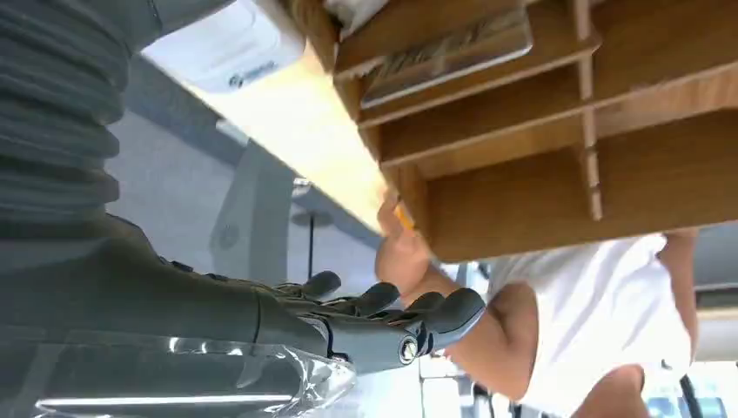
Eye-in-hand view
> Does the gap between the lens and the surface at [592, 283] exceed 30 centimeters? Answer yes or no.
Yes
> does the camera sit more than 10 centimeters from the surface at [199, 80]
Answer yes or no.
Yes
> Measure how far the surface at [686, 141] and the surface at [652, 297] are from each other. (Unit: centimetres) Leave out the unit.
65.5
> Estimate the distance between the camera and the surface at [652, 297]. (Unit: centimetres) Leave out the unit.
70.4
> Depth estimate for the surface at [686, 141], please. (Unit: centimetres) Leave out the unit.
19.9
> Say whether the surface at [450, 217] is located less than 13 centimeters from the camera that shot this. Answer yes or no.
No
